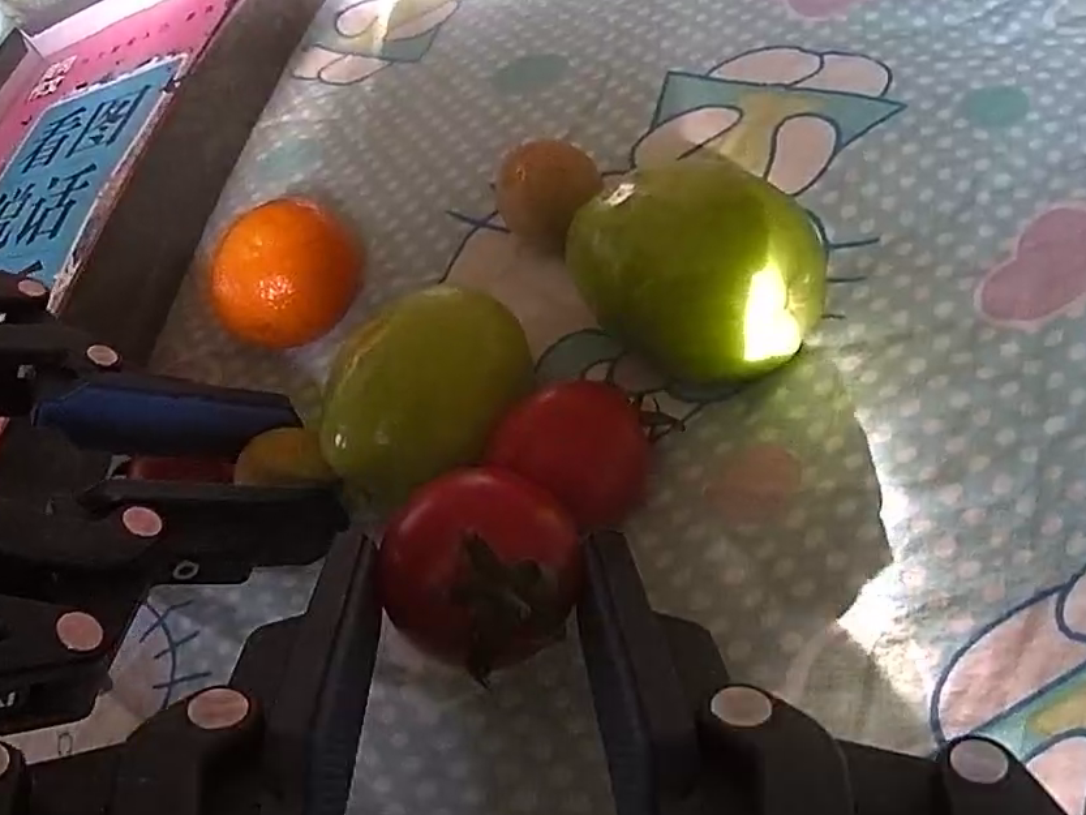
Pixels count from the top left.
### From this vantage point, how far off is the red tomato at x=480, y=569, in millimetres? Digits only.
106

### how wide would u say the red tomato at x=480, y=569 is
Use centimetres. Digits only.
2.9

